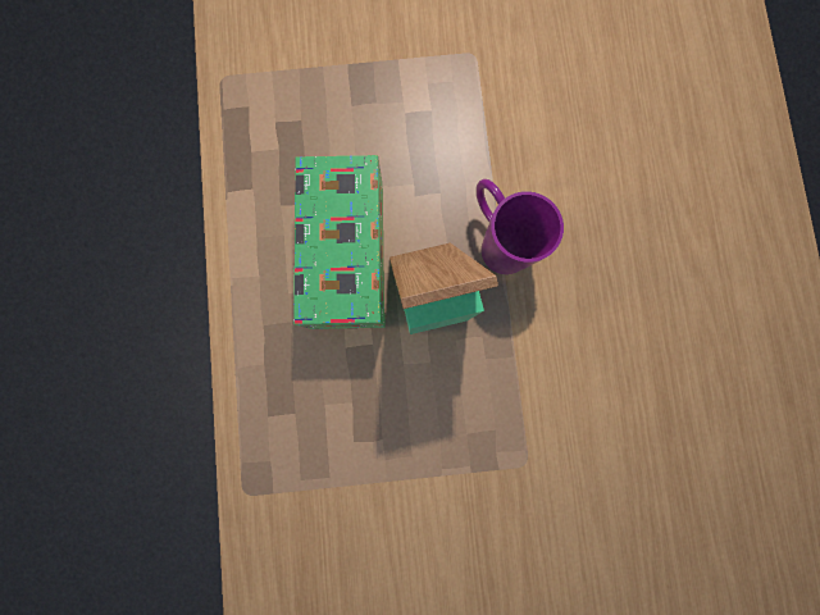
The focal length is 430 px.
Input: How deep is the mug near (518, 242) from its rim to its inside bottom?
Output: 9.6 cm.
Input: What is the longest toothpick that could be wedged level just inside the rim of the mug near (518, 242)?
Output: 6.8 cm.
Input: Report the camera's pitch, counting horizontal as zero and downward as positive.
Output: 84°.
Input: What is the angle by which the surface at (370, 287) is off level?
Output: 0°.
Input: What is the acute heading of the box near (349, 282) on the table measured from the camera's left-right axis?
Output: 89°.
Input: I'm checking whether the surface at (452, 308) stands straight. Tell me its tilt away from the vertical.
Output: 90°.
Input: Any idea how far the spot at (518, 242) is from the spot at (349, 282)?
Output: 22.4 cm.
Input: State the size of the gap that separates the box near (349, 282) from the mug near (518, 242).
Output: 11.1 cm.
